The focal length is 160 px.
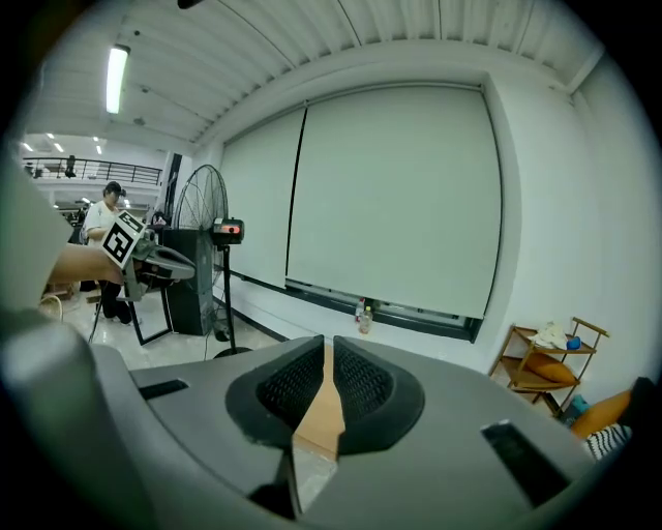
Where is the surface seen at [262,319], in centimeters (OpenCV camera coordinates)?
(-71.5, 59.1, 151.5)

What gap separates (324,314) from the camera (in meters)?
1.41

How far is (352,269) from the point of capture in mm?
1252

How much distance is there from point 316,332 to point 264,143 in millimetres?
2206

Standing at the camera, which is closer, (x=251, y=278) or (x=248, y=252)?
(x=248, y=252)

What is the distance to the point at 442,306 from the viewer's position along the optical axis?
97.6cm

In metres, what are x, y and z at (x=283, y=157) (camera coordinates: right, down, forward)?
(-0.500, -1.129, 1.463)

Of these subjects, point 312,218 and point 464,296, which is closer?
point 464,296

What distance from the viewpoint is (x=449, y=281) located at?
0.95 m

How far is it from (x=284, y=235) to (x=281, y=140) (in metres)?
1.12

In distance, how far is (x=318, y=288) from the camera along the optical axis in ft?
5.38

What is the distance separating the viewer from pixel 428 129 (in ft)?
2.85

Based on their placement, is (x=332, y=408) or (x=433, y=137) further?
(x=433, y=137)

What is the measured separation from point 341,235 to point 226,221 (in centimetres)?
84.3

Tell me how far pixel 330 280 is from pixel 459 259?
1.01 metres

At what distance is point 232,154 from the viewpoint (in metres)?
1.92

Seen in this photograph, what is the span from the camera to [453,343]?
0.95 metres

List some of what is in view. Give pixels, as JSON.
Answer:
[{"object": "tabletop", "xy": [320, 418]}]
